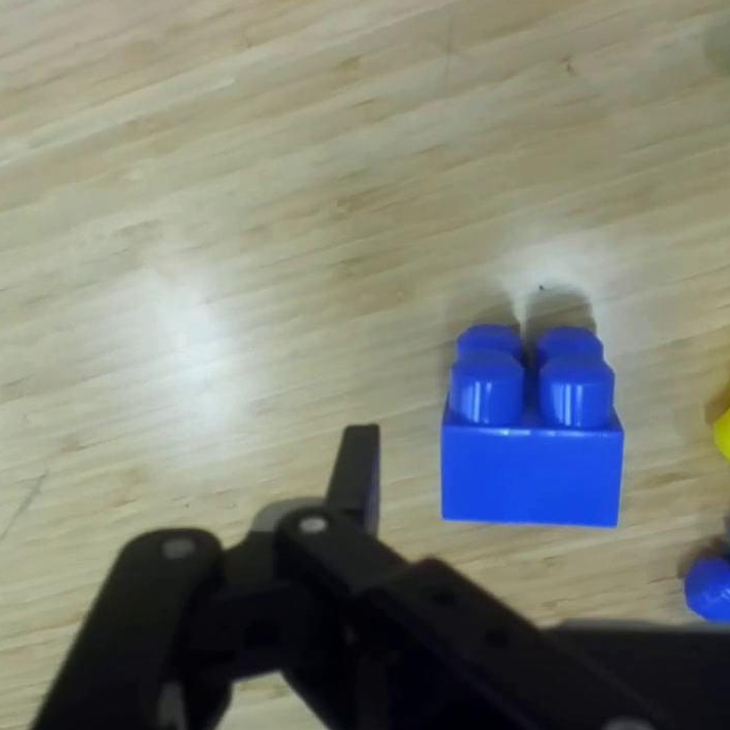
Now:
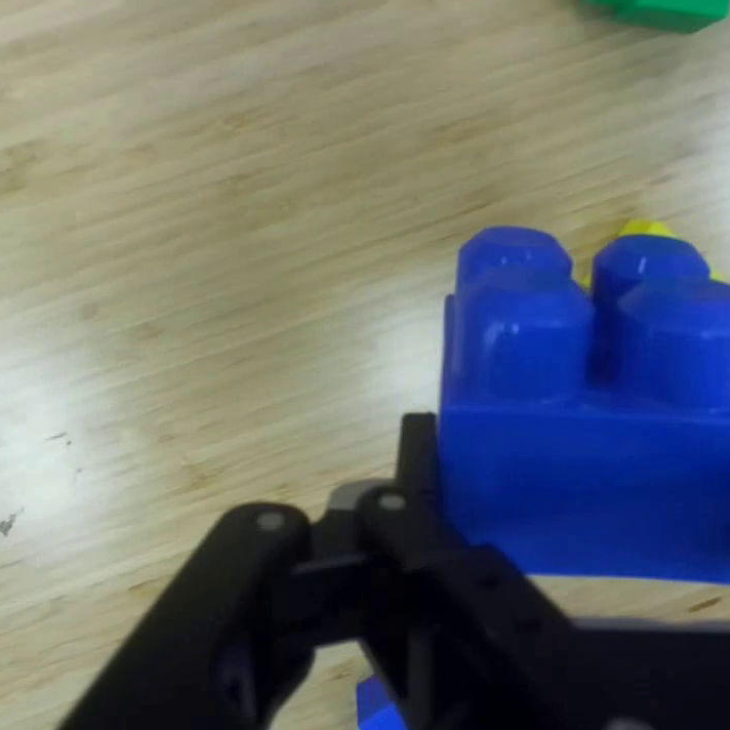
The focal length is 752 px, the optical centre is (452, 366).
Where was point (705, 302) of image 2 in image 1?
moved
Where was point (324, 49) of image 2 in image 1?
[447, 126]
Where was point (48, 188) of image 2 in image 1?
[166, 267]
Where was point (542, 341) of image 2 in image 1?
moved
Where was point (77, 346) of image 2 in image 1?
[194, 417]
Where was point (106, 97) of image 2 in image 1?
[220, 178]
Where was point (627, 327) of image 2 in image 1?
moved
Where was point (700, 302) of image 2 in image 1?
moved
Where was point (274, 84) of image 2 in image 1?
[391, 164]
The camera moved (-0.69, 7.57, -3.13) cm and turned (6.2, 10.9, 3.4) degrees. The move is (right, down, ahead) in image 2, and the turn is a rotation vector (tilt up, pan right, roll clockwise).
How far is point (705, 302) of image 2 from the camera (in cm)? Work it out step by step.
In image 1: it moved, so can't triangulate
Estimated depth ≈ 14.0 cm
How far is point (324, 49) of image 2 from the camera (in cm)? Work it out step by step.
In image 1: (447, 126)
Lens distortion: small
With the camera's turn undone = (447, 126) rotated by (-6.2, -10.9, -3.4) degrees = (292, 214)
Disparity in y = 214 - 49 = 165 px
Pixels from centre = 214 - 366 = -152 px
Depth = (focal length × move down - pixels from centre × move ahead) / disparity = (752 × 7.57 - (-152) × (-3.13)) / 165 = (5692.64 - 475.76) / 165 = 5216.88 / 165 = 31.6 cm
